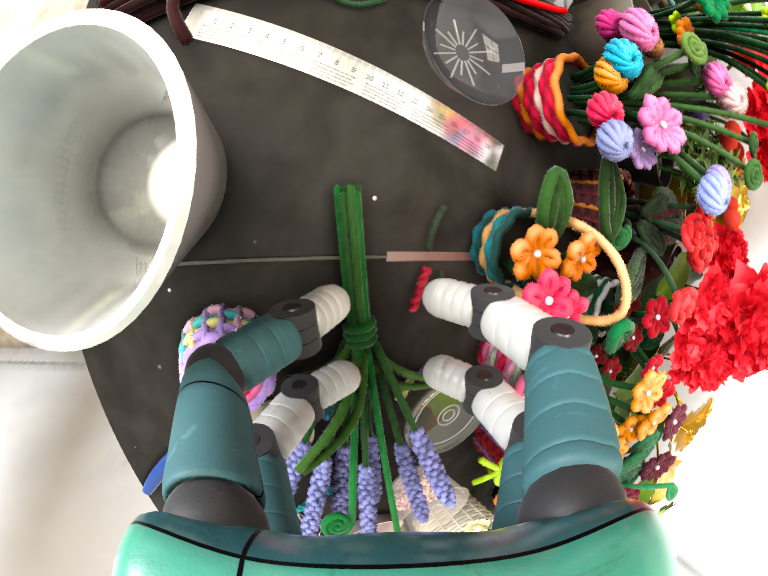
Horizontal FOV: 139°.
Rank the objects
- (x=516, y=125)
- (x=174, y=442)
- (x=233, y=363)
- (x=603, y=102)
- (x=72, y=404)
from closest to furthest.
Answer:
(x=174, y=442) → (x=233, y=363) → (x=603, y=102) → (x=516, y=125) → (x=72, y=404)

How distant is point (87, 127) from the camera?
2.89 inches

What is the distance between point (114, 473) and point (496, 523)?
2.166 feet

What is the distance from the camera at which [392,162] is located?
0.167 meters

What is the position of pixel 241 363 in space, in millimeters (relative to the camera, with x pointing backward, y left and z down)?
(-80, 39, 21)

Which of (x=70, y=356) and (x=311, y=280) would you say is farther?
(x=70, y=356)

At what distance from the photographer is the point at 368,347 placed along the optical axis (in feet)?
0.578

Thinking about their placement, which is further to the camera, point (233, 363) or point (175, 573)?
point (233, 363)

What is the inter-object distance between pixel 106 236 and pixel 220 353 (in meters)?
0.098

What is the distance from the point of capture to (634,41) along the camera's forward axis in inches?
3.93

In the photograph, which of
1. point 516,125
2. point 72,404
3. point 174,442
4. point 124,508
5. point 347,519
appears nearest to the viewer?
point 174,442

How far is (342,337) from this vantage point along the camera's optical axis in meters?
0.189

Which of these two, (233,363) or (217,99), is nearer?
(233,363)

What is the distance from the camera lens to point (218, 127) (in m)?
0.125

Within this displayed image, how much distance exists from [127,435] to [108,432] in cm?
54.8

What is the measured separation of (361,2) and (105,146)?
0.151 meters

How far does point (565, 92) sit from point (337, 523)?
0.310 metres

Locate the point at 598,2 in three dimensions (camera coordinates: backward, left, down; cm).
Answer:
(-14.1, -17.9, -23.9)

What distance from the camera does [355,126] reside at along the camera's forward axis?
15.2cm

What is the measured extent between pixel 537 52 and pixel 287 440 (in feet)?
0.978

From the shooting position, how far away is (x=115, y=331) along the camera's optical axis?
0.163ft

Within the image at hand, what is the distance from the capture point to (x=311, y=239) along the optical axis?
0.534ft

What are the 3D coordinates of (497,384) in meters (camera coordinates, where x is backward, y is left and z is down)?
(-0.114, -0.044, 0.038)
